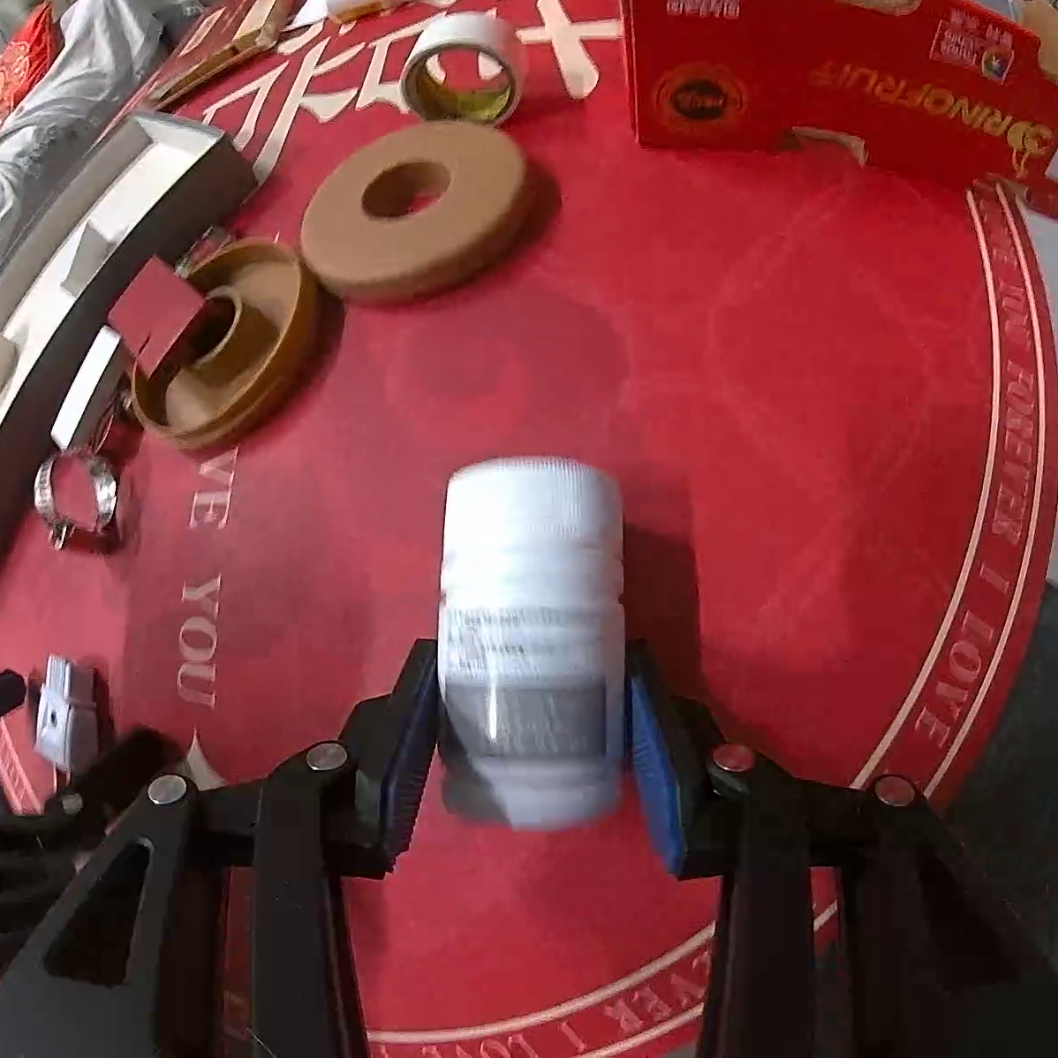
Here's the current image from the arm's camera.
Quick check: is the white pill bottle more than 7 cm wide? nope
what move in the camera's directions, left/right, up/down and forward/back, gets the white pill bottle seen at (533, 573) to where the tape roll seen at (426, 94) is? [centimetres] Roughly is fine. 4 to the left; 18 up; 7 forward
